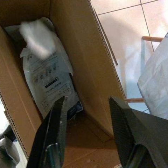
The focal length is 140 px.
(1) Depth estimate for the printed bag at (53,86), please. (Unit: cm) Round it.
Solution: 52
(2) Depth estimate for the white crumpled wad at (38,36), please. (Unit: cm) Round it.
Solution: 44
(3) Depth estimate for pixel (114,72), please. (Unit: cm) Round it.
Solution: 26
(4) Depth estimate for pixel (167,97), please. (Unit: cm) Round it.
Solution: 47
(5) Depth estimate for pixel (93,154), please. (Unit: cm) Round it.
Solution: 35
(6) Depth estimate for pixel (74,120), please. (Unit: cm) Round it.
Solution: 60
